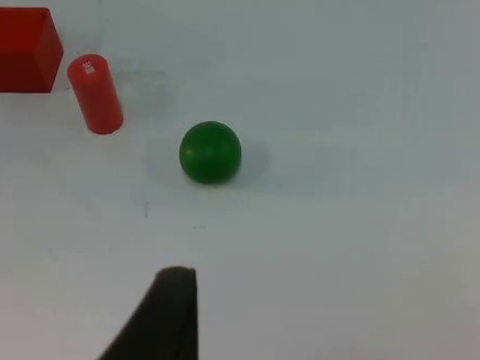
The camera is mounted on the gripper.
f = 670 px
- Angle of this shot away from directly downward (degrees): 36
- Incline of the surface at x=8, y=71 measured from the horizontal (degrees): 87
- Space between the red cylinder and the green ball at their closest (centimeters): 7
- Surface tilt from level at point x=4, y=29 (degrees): 2
